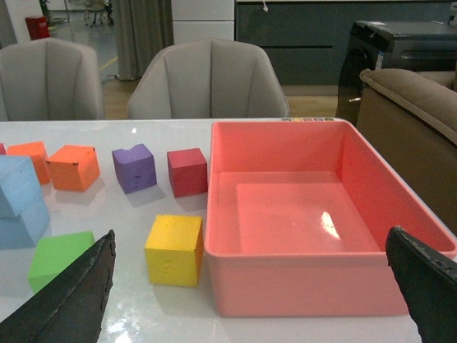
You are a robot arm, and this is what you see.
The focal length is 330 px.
In order to align with the pink bin at column 308, row 280, should the arm translate left or right?
right
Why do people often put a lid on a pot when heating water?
A lid traps heat, so the water boils sooner.
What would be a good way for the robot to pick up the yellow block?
Grip it gently by opposite sides.
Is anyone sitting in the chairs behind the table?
No, the chairs are empty.
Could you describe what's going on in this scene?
A white table holds an open pink bin and a scattering of colorful blocks. Dark gripper fingers reach in from the lower corners, and grey chairs stand behind the table. A brown padded seat and dark furniture are visible farther back.
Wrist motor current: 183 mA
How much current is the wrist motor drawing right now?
It's drawing 183 mA.
